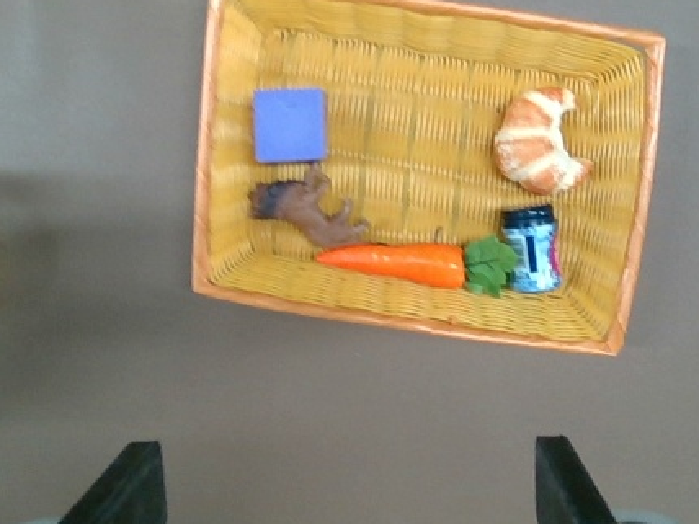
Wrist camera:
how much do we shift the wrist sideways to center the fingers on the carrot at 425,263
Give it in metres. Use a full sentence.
I need to move sideways to line up with the carrot at 425,263, and the move is 0.043 m right.
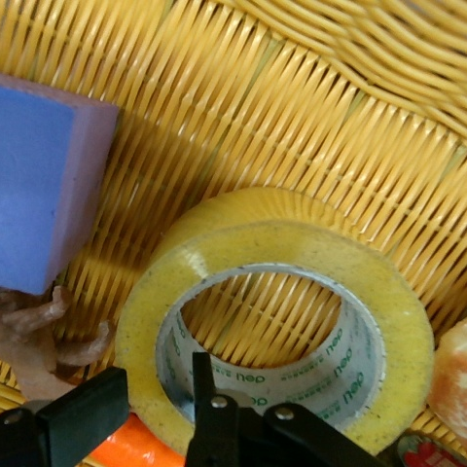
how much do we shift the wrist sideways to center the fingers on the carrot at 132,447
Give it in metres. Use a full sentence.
I need to move sideways to line up with the carrot at 132,447, and the move is 0.013 m left.
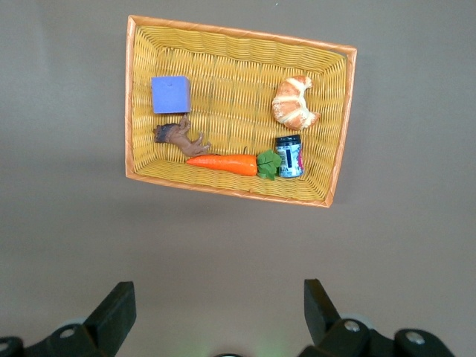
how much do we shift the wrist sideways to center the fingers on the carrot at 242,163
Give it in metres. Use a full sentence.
I need to move sideways to line up with the carrot at 242,163, and the move is 0.019 m right.
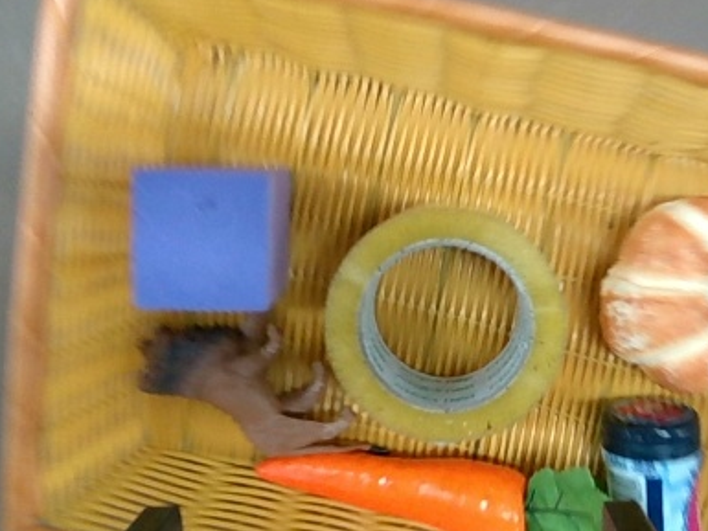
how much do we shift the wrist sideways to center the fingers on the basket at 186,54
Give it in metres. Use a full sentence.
I need to move sideways to line up with the basket at 186,54, and the move is 0.112 m left.
